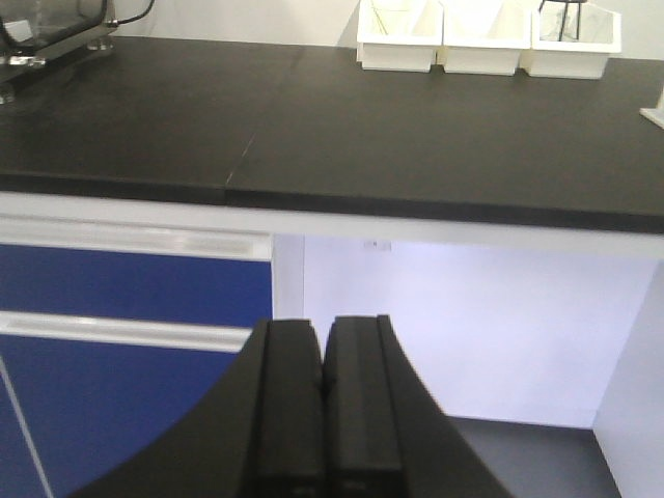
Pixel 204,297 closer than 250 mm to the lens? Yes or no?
No

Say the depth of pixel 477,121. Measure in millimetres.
739 mm

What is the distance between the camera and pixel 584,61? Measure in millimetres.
941 mm

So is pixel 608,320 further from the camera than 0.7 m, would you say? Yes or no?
Yes

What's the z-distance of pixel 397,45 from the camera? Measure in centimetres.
95.6 cm

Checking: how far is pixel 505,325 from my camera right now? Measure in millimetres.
1016 mm

